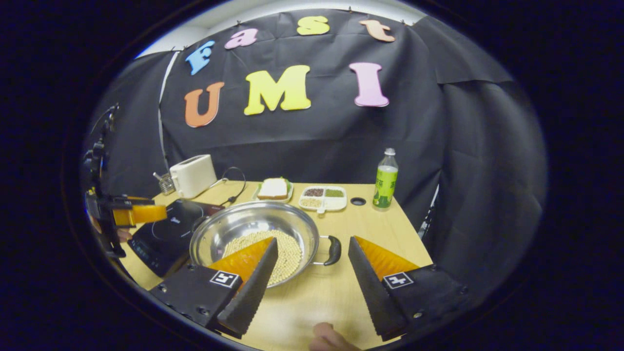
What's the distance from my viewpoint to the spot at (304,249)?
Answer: approx. 29.2 cm
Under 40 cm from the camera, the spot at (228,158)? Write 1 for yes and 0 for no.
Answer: 0
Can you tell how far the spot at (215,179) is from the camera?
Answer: approx. 69.7 cm
